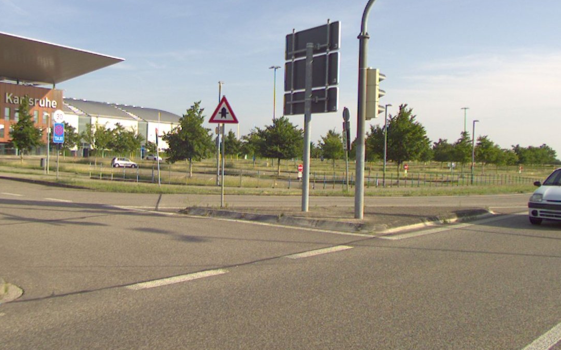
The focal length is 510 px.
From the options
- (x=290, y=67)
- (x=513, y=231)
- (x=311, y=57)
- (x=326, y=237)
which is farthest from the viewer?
(x=290, y=67)

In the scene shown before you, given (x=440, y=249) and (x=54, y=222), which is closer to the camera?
(x=440, y=249)

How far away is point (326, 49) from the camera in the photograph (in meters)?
13.5

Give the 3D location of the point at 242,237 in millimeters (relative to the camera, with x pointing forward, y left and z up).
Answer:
(9626, 734, -1127)

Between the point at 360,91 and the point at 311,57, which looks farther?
the point at 311,57

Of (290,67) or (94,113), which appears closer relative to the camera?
(290,67)

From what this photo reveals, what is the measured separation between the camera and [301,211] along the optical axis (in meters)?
13.2

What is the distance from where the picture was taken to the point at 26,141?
63482 mm

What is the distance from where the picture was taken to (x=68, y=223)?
1077 cm

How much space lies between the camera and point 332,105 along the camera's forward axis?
13387 mm

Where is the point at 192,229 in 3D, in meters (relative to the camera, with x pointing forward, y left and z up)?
(10.29, 1.80, -1.08)

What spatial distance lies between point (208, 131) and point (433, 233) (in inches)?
1635

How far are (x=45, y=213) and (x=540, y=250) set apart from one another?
10455 mm

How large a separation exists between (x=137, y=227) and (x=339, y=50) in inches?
263

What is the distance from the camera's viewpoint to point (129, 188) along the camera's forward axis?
825 inches

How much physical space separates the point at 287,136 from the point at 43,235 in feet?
180

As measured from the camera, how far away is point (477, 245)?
9.72 metres

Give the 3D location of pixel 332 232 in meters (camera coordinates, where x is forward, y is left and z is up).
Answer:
(10.73, -1.01, -1.11)

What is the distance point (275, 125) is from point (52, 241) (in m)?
57.9

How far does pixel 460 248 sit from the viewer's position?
30.4 feet

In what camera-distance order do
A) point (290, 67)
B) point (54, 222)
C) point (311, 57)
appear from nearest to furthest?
point (54, 222)
point (311, 57)
point (290, 67)

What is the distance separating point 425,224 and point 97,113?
5136 centimetres

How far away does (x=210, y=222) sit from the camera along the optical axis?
11484 millimetres
